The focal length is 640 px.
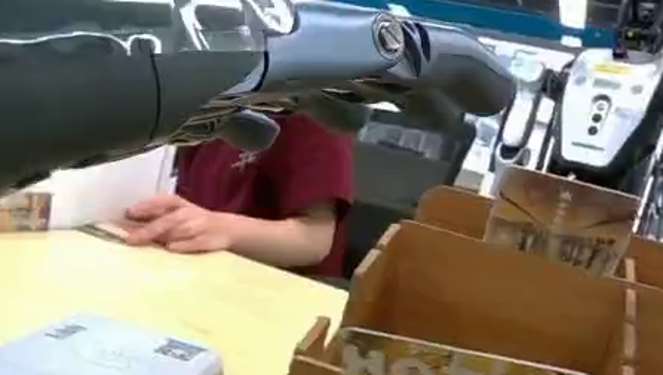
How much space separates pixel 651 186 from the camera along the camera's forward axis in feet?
6.346

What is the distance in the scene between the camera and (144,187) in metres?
0.743

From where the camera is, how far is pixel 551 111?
2107 millimetres

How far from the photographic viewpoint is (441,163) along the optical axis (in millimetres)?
1181

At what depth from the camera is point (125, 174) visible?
2.330ft
